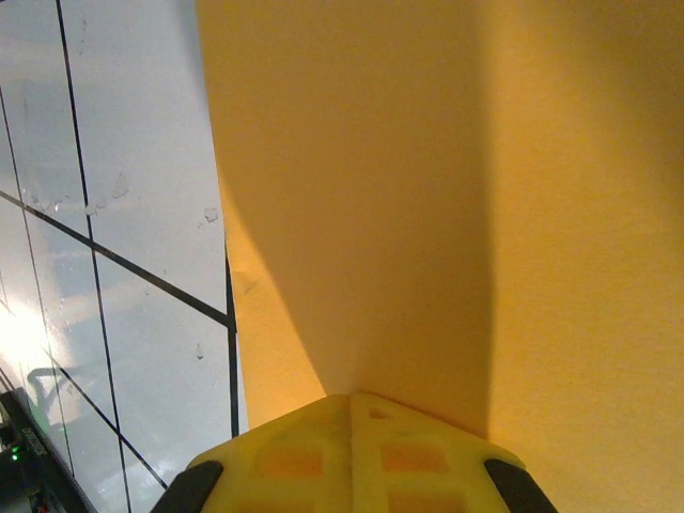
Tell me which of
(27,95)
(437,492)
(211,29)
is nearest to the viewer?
(437,492)

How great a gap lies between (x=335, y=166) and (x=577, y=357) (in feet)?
0.174

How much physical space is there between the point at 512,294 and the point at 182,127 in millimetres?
96

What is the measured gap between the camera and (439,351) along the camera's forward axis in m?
0.076

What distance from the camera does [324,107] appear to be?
8.2 centimetres

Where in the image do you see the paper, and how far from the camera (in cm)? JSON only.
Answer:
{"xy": [374, 160], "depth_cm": 7.7}

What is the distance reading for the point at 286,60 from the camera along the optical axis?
8.5cm

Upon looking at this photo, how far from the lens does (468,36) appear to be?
61 mm

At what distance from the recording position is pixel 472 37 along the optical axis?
2.39 inches

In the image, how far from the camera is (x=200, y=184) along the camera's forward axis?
0.115 meters

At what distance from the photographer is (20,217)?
0.248m

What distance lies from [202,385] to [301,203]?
82 mm

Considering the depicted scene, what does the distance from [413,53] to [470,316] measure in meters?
0.044

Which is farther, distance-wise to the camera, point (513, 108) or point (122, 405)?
point (122, 405)

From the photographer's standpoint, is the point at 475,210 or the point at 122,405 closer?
the point at 475,210

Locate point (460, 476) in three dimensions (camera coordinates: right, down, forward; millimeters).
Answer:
(17, 30, 59)

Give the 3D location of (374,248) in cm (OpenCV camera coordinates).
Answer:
(0.6, -0.2, 8.1)

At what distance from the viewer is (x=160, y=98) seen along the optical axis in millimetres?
119
